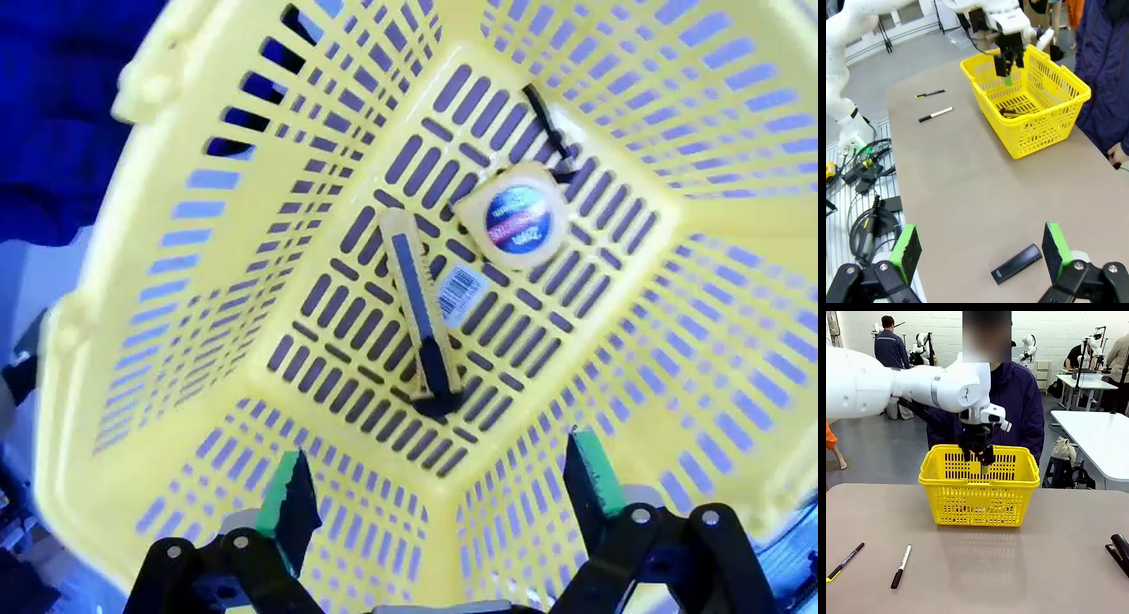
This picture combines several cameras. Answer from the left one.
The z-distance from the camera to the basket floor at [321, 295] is 12.1 in.
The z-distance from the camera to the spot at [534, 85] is 9.7 in.
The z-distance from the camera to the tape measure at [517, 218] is 10.1 in.
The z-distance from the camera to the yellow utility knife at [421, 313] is 11.5 in.
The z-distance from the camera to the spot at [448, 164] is 10.8 in.
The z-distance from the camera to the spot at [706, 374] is 7.5 in.
